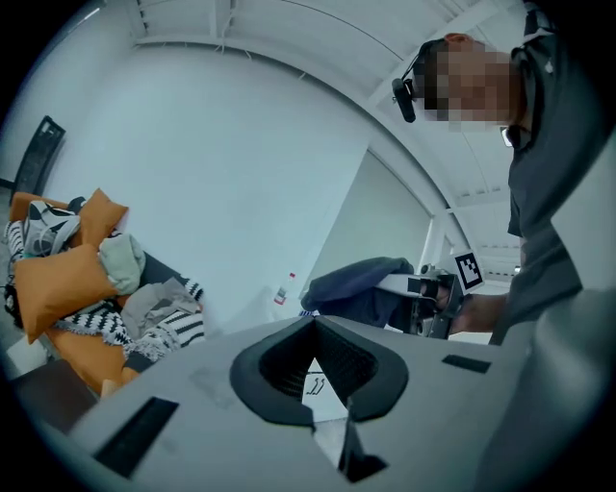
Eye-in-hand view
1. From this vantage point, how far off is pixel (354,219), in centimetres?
137.6 cm
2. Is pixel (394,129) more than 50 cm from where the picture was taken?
Yes
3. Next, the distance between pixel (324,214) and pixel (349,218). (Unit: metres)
0.381 m
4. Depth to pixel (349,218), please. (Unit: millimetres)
1358 mm
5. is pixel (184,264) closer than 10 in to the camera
No
